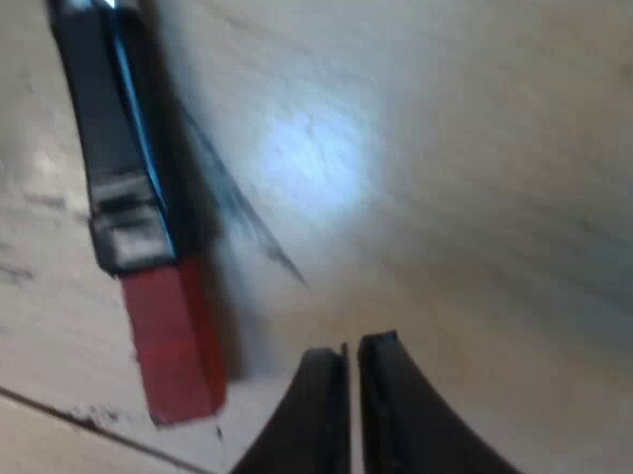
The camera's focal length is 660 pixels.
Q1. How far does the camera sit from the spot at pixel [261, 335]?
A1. Its depth is about 21.5 centimetres.

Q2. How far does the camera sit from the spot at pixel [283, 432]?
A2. Its depth is about 8.6 centimetres.

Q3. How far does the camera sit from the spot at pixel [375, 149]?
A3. Its depth is about 19.9 centimetres.

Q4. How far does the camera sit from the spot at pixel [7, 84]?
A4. Its depth is about 21.2 centimetres.

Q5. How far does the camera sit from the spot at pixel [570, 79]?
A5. Its depth is about 18.8 centimetres.

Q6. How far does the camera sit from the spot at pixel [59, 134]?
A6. Its depth is about 21.3 centimetres.

